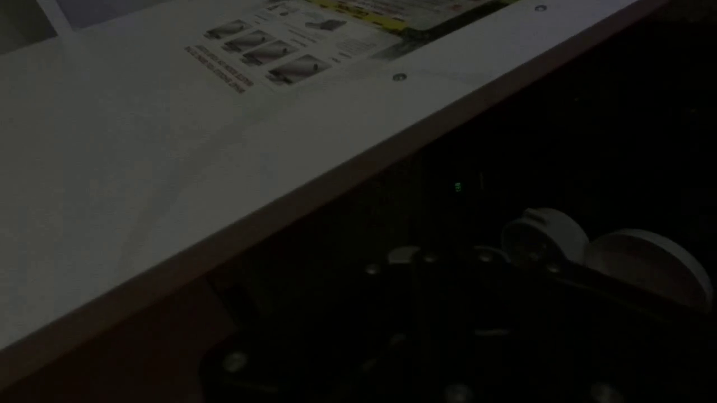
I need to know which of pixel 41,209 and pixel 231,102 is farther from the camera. Pixel 231,102.
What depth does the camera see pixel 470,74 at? 0.238 m.
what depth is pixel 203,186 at 0.200 m.
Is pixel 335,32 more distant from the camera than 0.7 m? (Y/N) N.
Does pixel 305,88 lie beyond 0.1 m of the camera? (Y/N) Y.
